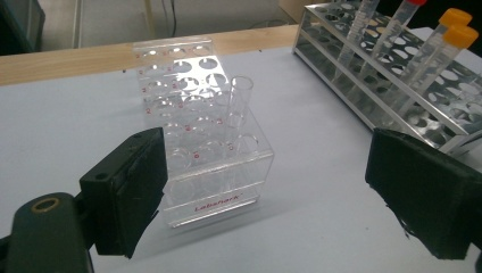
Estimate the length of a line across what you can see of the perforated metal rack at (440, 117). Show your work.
True size ≈ 12.6 cm
Edges: (363, 120), (417, 37)
Size in pixels = sqrt((417 - 363)^2 + (120 - 37)^2) = 99 px
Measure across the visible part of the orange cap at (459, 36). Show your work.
True size ≈ 1.8 cm
Edges: (455, 45), (465, 26)
Size in pixels = sqrt((465 - 455)^2 + (45 - 26)^2) = 21 px
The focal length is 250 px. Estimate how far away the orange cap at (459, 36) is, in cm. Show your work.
Depth = focal length * true size / size in pixels = 250 * 1.8 / 21 = 21.4 cm
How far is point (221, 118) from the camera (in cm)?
18.8
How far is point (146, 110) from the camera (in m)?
0.184
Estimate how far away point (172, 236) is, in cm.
19.6
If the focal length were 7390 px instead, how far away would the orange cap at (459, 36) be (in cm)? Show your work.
Depth = focal length * true size / size in pixels = 7390 * 1.8 / 21 = 633.4 cm
